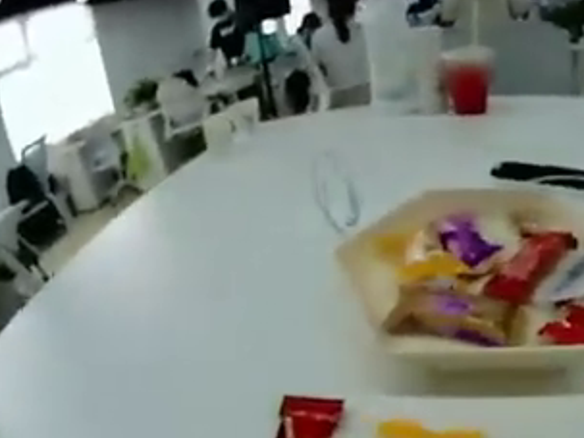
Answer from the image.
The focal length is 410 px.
The distance from the camera to the spot at pixel <228, 128> is 84.7 cm.
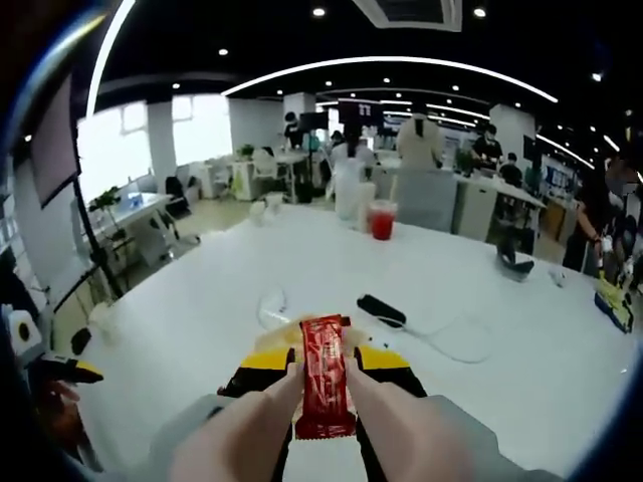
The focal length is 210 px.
The distance from the camera to the spot at pixel <238, 154> is 367.6 cm.
